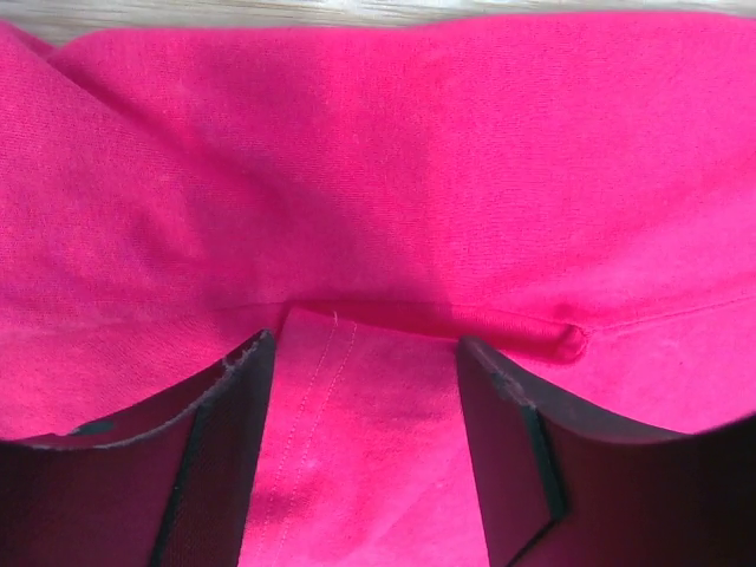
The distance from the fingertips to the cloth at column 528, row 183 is 7.6 centimeters.
